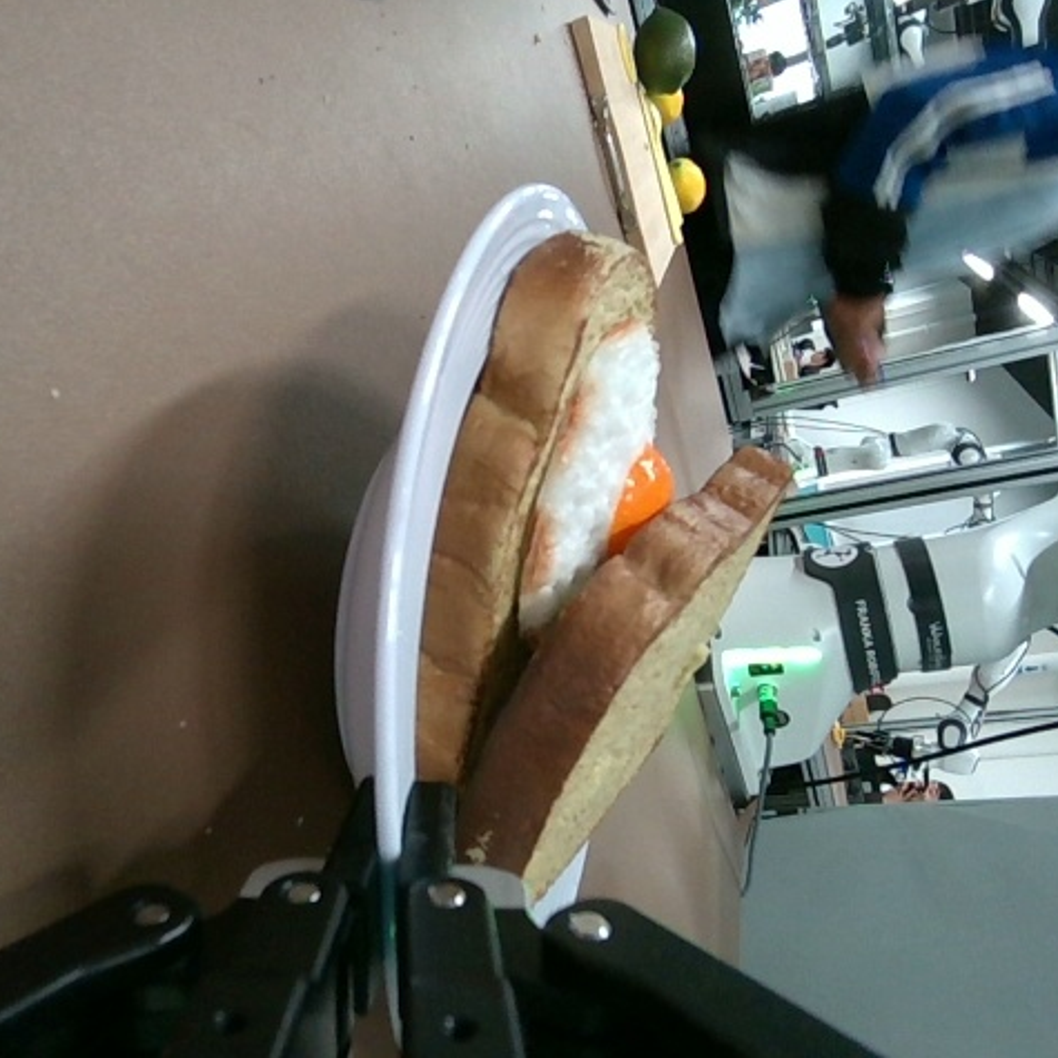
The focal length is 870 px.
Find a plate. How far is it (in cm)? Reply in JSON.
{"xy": [386, 566], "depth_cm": 13.8}
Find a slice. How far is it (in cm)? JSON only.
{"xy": [613, 667], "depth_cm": 17.9}
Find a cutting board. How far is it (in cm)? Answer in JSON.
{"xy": [622, 116], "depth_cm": 80.3}
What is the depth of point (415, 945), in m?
0.103
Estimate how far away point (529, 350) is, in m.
0.175
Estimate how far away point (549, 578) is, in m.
0.187
